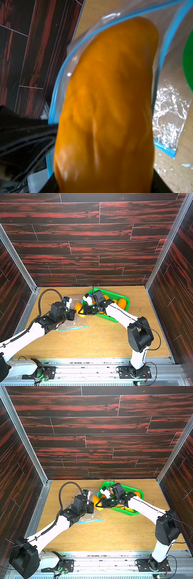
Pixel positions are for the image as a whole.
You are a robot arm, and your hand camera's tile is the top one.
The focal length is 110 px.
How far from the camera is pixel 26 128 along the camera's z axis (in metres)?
0.087

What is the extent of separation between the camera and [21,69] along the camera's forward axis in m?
0.525

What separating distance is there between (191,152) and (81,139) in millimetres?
216

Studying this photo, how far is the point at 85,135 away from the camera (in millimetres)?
65

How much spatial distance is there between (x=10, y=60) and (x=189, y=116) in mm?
647

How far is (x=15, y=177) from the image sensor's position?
105 mm

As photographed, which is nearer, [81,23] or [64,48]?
[81,23]

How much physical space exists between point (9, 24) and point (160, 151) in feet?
2.079

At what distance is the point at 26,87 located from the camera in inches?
22.77

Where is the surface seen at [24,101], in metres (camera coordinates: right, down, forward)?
(-0.395, 0.023, 0.605)

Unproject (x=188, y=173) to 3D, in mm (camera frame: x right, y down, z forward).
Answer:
(159, 124, 181)

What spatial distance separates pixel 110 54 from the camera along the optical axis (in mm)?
68

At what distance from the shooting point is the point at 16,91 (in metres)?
0.562

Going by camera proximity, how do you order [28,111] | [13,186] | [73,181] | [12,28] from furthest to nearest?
[28,111], [12,28], [13,186], [73,181]

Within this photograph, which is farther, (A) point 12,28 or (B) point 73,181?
(A) point 12,28

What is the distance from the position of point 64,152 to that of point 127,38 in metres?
0.079

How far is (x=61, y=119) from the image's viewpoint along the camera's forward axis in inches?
2.97

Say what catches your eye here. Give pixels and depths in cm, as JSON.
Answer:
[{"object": "mango", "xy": [107, 100], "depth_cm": 6.4}]
